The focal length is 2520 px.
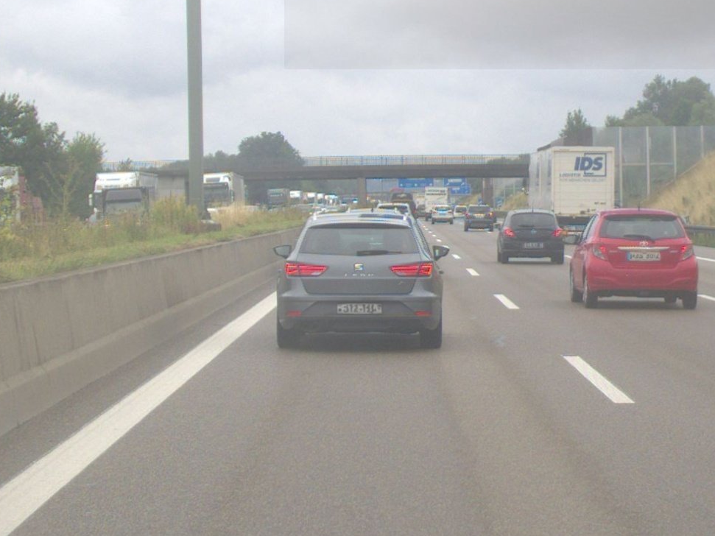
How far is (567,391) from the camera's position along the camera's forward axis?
67.1 ft

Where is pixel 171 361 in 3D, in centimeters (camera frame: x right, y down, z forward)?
(-176, 89, 2404)

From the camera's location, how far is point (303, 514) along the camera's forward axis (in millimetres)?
12494

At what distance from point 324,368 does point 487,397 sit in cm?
375

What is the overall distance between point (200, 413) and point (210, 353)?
6922mm

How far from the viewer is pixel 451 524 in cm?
1215

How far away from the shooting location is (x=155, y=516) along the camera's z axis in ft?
40.6

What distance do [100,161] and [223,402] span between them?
55.4ft

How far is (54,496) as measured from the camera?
13.1 m

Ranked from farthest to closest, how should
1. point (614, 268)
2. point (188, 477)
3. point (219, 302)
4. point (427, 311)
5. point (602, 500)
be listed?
1. point (614, 268)
2. point (219, 302)
3. point (427, 311)
4. point (188, 477)
5. point (602, 500)

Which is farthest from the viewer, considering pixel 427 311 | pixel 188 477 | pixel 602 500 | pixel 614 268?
pixel 614 268

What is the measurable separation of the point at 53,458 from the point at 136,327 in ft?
28.7

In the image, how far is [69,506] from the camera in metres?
12.7

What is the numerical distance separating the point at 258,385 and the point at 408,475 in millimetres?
7040

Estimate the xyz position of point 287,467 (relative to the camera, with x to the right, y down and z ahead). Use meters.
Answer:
(-0.40, 1.14, 14.55)

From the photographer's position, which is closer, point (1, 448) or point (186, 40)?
point (1, 448)

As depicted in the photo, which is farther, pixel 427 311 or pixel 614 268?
pixel 614 268

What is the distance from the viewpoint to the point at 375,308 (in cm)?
2413

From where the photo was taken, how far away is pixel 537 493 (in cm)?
1348

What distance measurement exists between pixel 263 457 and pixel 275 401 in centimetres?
418

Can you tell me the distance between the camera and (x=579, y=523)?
482 inches

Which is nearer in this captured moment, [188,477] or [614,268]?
[188,477]

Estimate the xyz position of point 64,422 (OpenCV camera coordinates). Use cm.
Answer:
(-201, 105, 1735)
